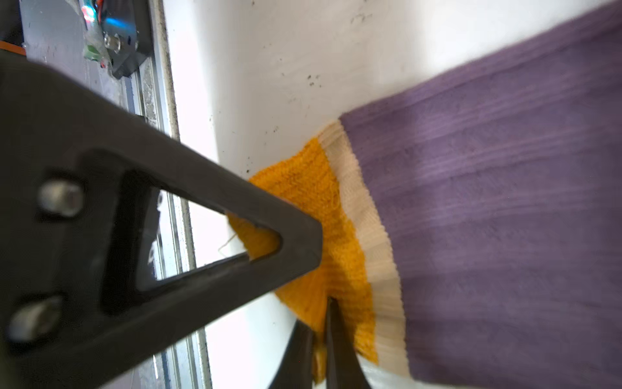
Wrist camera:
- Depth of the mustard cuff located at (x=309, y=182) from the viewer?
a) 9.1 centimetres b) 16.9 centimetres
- a
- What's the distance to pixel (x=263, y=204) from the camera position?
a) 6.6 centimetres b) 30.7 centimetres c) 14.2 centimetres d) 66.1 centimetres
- a
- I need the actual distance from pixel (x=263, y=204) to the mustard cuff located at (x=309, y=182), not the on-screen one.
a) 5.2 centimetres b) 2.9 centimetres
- b
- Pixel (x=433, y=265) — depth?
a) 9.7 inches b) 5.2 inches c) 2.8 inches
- c
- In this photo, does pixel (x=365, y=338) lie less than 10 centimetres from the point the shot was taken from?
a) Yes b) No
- a
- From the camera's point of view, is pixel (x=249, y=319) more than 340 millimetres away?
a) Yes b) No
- b
